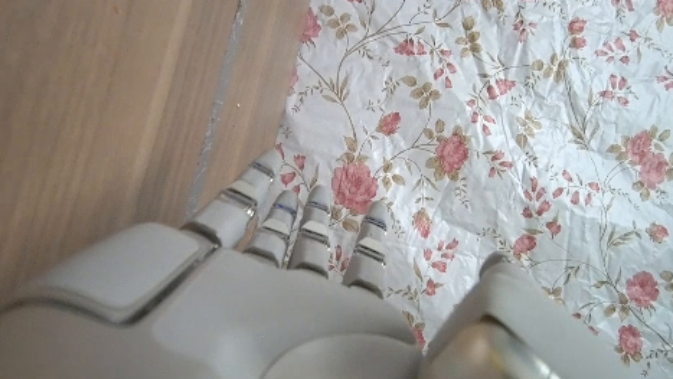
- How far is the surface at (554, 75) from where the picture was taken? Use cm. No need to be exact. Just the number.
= 57
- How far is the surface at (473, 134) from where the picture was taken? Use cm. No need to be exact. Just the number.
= 55
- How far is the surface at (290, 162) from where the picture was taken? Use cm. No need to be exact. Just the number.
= 53
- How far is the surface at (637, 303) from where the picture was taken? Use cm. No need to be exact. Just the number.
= 55
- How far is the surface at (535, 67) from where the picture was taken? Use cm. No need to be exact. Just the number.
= 57
